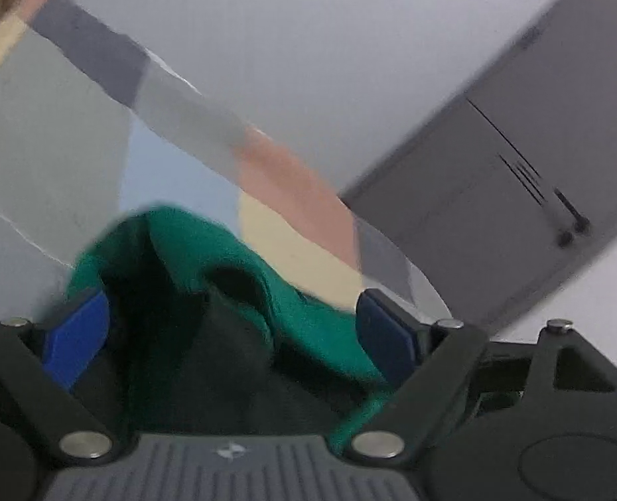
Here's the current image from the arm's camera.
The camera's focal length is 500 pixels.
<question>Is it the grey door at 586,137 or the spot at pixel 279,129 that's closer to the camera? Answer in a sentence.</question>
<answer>Looking at the grey door at 586,137 and the spot at pixel 279,129, the camera sits closer to the grey door at 586,137.</answer>
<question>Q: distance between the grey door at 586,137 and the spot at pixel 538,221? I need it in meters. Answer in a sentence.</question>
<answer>Going straight from the grey door at 586,137 to the spot at pixel 538,221 covers 0.332 meters.</answer>
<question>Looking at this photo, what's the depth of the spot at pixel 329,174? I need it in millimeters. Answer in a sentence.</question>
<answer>The spot at pixel 329,174 is at a depth of 2081 millimeters.</answer>
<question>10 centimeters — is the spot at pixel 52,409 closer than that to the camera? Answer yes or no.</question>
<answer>Yes.</answer>
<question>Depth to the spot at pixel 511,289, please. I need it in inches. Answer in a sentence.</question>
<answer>The estimated depth of the spot at pixel 511,289 from the camera is 56.4 inches.</answer>
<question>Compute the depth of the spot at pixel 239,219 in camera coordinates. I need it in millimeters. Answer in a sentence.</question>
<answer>Along the camera's viewing axis, the spot at pixel 239,219 is 595 millimeters out.</answer>
